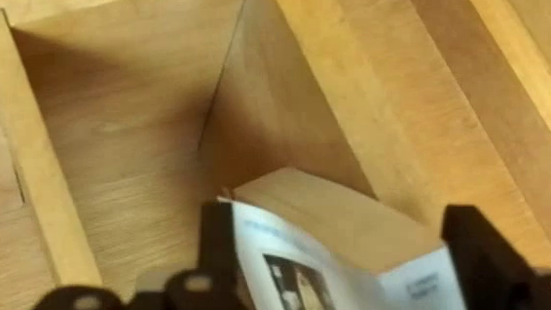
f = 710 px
Answer this for the image: point (114, 110) closer to the camera than point (24, 92)?

no

How far does the camera sit from point (195, 29) (cm)?

23.1

Of the two, point (447, 4) and point (292, 20), which is closest to the camera?

point (292, 20)

camera distance: point (437, 63) less than point (348, 277)?

no

